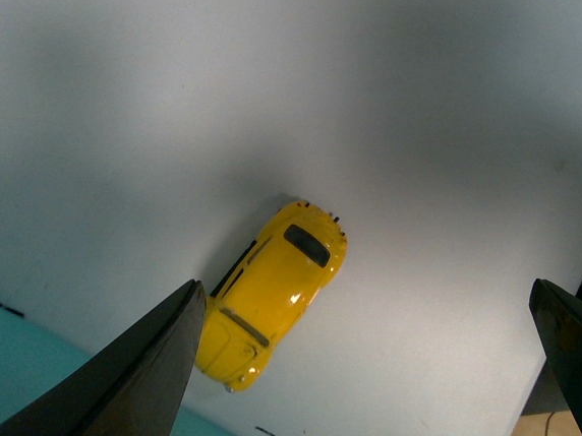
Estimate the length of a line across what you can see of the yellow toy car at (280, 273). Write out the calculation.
Real size ≈ 9.8 cm
Edges: (205, 373), (327, 212)
Size in pixels = sqrt((327 - 205)^2 + (373 - 212)^2) = 202 px
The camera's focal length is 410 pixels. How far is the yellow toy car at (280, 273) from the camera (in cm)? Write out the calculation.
Depth = focal length * real size / size in pixels = 410 * 9.8 / 202 = 19.9 cm
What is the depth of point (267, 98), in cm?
23.1
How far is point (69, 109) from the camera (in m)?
0.219
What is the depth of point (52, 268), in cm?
21.4
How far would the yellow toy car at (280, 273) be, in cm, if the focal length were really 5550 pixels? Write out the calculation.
Depth = focal length * real size / size in pixels = 5550 * 9.8 / 202 = 269.3 cm
